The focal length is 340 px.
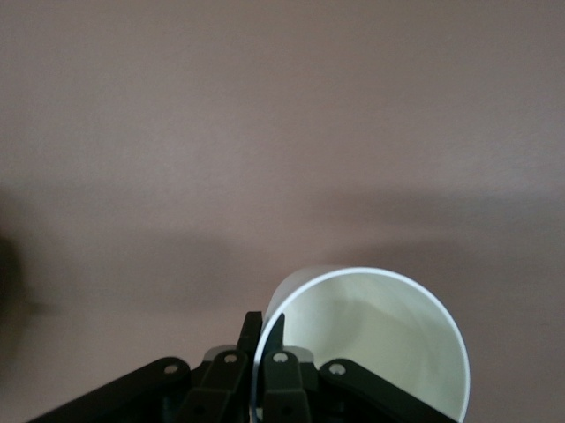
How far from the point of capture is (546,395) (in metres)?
0.306

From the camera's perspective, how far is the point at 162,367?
0.110 metres

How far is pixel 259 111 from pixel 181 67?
0.253 ft

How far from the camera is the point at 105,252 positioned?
0.312m

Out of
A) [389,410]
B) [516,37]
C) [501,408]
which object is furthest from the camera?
[501,408]

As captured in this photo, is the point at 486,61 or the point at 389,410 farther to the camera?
the point at 486,61

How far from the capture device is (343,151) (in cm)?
29.3

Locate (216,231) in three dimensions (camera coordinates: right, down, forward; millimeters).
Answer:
(-61, 14, 305)

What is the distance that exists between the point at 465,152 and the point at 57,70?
0.361 metres

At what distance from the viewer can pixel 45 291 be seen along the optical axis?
0.318 meters

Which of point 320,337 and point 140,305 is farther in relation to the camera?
point 140,305

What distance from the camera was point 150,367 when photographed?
0.112 m

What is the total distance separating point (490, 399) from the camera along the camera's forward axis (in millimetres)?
309

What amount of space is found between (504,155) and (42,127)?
40.4cm

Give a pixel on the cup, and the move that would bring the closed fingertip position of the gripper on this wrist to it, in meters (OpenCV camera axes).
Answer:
[371, 344], offset (0.059, 0.011, 0.029)

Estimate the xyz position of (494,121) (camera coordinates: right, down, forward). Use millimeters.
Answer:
(176, -79, 286)

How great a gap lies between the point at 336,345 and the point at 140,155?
228 millimetres

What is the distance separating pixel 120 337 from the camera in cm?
31.9
